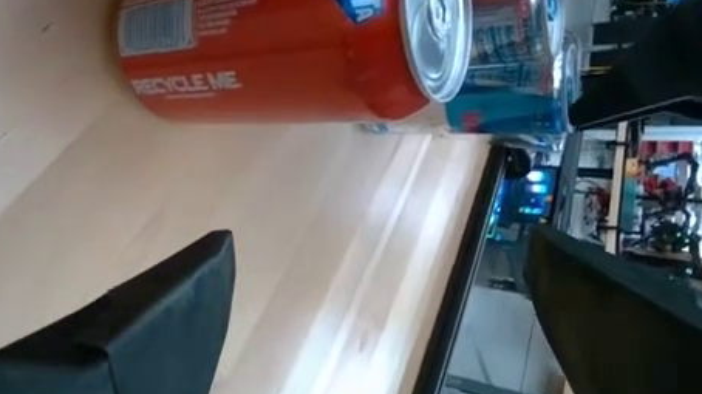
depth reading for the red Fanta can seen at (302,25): 14.0 centimeters
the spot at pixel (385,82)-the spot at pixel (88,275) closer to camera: the spot at pixel (385,82)
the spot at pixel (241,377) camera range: 26.8 centimeters
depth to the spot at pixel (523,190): 326.8 centimeters
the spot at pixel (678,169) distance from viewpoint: 348.4 centimeters
